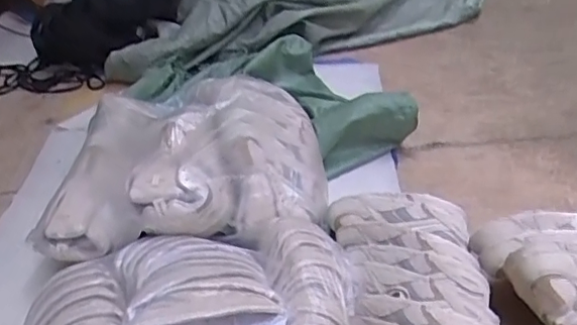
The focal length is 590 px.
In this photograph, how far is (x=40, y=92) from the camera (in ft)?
5.231

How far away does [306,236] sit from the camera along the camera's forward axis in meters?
0.843

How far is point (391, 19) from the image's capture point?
65.51 inches

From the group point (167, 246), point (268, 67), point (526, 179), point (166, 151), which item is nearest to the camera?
point (167, 246)

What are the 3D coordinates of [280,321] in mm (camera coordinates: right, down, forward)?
(-9, 193, 714)

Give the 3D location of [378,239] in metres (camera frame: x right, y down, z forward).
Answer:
(0.134, 0.115, 0.877)

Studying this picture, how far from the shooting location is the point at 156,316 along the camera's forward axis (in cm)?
68.7

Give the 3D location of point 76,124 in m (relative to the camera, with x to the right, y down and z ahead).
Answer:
(-0.516, -0.092, 1.430)

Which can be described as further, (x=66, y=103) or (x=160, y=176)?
(x=66, y=103)

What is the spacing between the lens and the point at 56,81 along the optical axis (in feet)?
5.275

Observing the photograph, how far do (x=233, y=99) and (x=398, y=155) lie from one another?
1.227ft

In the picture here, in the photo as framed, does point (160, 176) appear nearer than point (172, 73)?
Yes

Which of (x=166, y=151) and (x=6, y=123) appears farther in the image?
(x=6, y=123)

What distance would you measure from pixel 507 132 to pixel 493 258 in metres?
0.476

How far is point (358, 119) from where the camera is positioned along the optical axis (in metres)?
1.122

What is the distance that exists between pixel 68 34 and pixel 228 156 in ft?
2.563

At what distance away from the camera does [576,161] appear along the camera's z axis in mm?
1143

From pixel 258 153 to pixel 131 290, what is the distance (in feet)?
0.978

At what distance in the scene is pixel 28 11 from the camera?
6.265ft

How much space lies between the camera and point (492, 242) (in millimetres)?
841

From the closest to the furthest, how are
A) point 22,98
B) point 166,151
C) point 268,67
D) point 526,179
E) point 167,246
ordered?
point 167,246 → point 166,151 → point 526,179 → point 268,67 → point 22,98

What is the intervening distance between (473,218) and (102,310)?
0.632 meters

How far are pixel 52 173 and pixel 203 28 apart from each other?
0.512 metres
